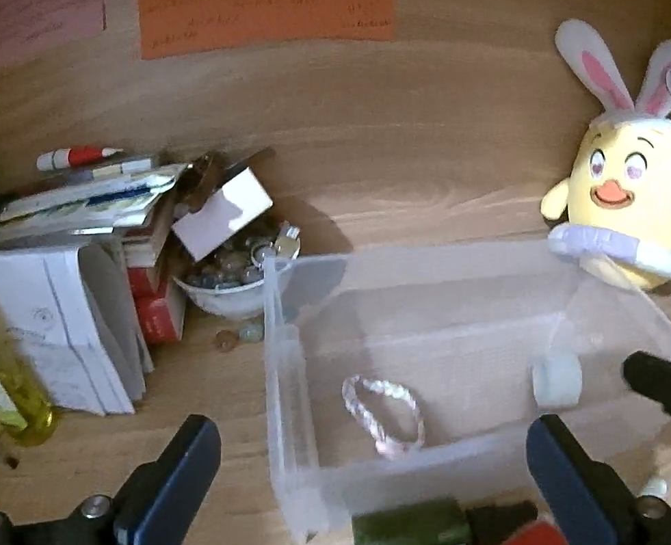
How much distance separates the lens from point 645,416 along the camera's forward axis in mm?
188

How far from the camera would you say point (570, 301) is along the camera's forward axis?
12.88 inches

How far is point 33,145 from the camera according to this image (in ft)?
0.963

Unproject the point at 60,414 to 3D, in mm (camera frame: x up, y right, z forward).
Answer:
(-104, -218, 263)

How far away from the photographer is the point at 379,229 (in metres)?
0.419

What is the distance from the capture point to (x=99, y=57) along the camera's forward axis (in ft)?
0.902

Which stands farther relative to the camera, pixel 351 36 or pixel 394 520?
pixel 351 36

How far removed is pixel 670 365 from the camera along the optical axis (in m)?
0.115

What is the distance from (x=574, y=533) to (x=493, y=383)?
223 mm

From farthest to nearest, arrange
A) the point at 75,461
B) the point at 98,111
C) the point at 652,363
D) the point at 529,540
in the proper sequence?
1. the point at 98,111
2. the point at 75,461
3. the point at 529,540
4. the point at 652,363

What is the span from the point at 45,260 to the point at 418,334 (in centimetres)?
27.0

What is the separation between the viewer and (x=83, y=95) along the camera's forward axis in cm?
28.7

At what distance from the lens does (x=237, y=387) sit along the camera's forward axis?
0.949ft

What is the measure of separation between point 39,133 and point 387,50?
1.028 feet

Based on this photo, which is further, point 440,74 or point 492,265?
point 440,74

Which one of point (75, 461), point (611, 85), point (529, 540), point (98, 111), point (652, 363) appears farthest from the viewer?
point (611, 85)

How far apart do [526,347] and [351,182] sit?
0.702 feet

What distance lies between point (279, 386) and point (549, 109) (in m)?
0.385

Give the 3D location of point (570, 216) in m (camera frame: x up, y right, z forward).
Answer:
(0.062, 0.241, 0.385)

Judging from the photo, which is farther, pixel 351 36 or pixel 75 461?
pixel 351 36

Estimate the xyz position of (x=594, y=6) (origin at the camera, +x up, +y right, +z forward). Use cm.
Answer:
(28.7, 25.8, 31.1)

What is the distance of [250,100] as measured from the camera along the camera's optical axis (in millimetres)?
328

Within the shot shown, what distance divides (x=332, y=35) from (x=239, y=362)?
0.894ft
